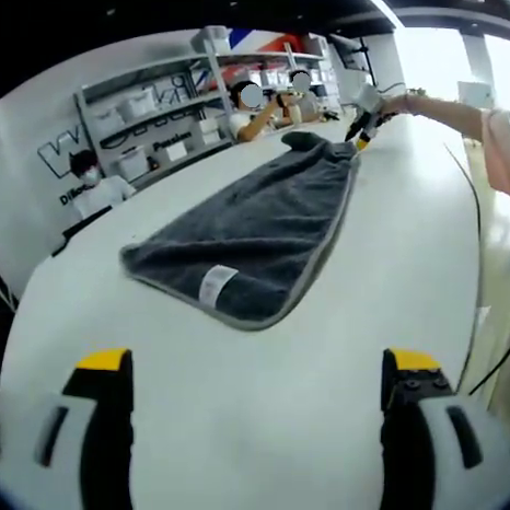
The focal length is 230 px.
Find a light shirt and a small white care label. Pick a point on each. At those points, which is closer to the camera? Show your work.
Light shirt: pixel (112, 192), depth ≈ 143.0 cm
Small white care label: pixel (219, 275), depth ≈ 25.7 cm
Depths: 25.7 < 143.0
Closer: small white care label
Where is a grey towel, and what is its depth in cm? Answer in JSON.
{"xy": [257, 239], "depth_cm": 29.1}
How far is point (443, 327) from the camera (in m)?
0.143
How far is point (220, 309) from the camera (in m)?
0.227
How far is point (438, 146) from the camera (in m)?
0.526
